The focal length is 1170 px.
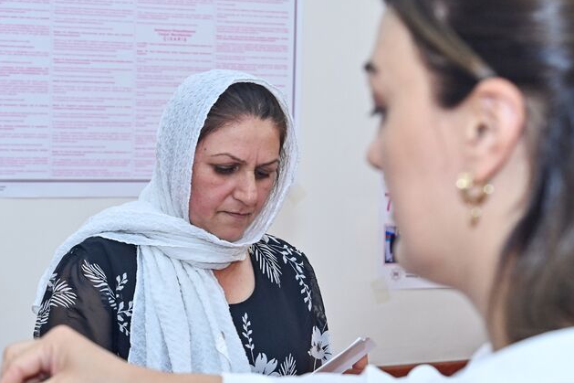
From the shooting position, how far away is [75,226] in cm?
211

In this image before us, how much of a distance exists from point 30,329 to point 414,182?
4.44 feet

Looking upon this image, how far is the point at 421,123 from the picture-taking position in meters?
0.86

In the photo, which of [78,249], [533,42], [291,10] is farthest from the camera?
[291,10]

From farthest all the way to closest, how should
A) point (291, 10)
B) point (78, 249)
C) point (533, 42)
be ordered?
point (291, 10) → point (78, 249) → point (533, 42)

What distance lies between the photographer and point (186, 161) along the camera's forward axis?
1923mm

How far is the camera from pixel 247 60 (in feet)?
7.46

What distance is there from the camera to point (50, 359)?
43.2 inches

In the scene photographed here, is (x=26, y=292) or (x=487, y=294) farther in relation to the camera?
(x=26, y=292)

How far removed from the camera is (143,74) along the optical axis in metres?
2.17

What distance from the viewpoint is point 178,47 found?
2205 millimetres

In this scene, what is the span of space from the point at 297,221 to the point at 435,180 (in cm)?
149

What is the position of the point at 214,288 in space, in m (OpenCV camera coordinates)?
(-0.12, 0.16, 1.94)

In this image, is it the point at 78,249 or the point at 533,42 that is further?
the point at 78,249

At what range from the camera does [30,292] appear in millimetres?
2058

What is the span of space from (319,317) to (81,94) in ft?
1.92

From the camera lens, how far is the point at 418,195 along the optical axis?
0.87 m

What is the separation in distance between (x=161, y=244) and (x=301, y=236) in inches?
19.9

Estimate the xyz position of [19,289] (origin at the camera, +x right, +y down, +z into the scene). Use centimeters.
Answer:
(-47, 17, 205)

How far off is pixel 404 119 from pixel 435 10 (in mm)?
79

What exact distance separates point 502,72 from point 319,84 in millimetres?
1548

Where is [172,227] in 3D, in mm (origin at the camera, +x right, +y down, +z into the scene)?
(-188, 58, 1913)

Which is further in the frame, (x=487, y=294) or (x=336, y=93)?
(x=336, y=93)
